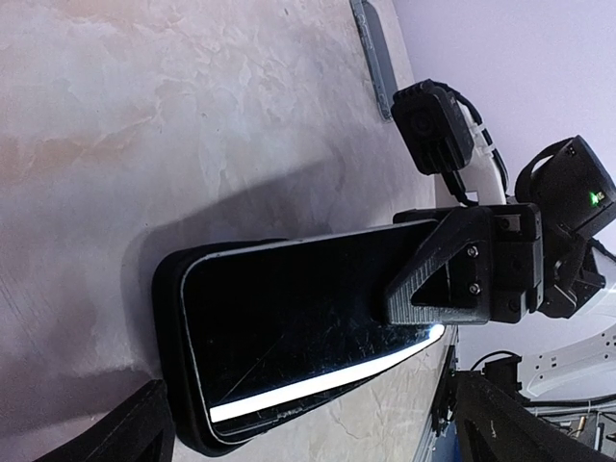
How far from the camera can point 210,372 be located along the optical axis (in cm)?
10.0

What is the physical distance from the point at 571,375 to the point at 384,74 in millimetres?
562

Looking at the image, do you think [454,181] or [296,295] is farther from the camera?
[454,181]

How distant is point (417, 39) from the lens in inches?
23.98

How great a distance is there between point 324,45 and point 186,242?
199 millimetres

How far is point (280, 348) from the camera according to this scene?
0.117m

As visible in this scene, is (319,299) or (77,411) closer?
(77,411)

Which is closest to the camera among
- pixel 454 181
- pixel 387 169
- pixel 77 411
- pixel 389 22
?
pixel 77 411

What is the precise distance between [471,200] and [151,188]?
0.181 meters

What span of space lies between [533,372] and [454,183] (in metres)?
0.470

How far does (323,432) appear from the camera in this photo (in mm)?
180

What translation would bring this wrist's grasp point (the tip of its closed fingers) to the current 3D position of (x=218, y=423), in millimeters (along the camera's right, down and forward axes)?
(-32, 14, 5)

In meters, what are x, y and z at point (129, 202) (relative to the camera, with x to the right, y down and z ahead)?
(-0.056, -0.009, 0.096)

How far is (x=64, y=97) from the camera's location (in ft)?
0.250

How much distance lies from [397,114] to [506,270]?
0.111 meters

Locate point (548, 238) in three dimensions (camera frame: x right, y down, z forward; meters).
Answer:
(0.174, 0.005, 0.206)

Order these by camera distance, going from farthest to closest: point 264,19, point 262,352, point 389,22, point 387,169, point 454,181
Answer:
point 389,22 → point 387,169 → point 454,181 → point 264,19 → point 262,352

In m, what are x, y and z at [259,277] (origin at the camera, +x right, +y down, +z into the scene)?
(-0.017, 0.016, 0.114)

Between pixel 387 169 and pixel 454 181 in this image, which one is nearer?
pixel 454 181

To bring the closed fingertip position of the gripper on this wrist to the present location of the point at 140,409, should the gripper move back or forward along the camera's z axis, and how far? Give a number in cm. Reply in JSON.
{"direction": "back", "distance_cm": 1.9}

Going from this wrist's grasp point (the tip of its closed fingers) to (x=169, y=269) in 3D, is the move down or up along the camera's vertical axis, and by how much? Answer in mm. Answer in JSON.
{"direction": "up", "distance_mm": 39}

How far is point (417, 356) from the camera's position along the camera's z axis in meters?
0.372

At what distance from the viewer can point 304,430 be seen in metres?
0.163

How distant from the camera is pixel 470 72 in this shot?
1.896ft

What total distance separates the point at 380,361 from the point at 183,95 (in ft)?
0.466

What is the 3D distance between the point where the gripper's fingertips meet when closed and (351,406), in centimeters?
14.2

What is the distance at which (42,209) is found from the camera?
7.1 cm
